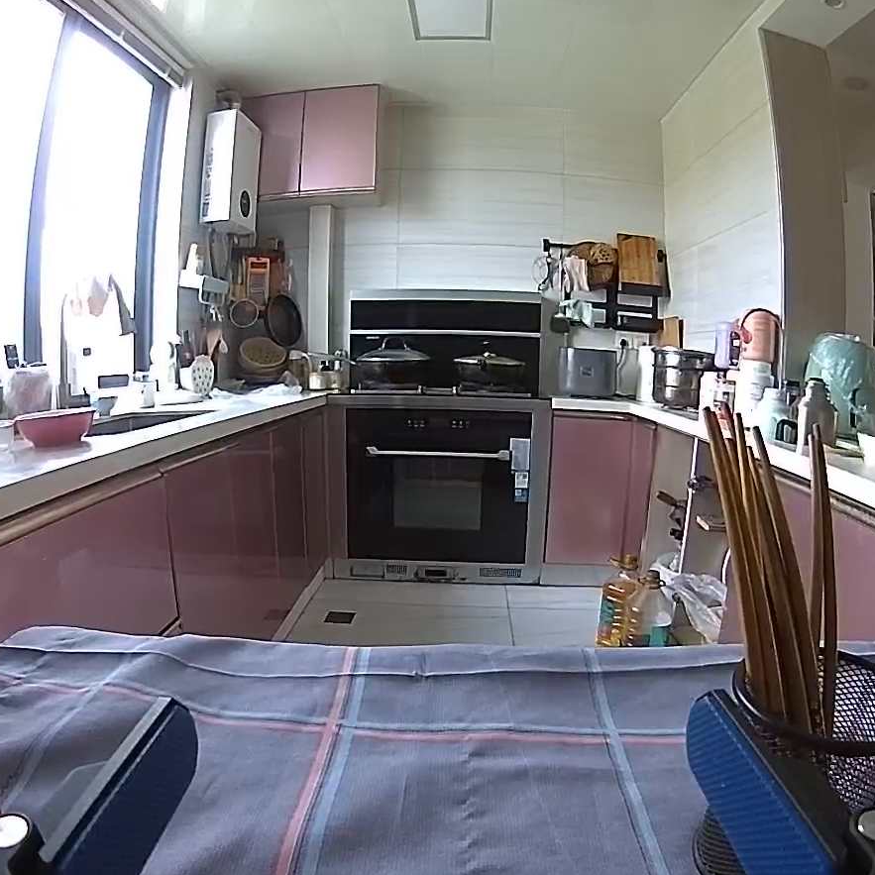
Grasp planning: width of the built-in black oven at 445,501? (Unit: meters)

0.81 meters

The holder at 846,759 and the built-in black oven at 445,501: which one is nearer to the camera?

The holder

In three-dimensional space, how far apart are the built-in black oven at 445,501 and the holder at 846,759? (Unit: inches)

93 inches

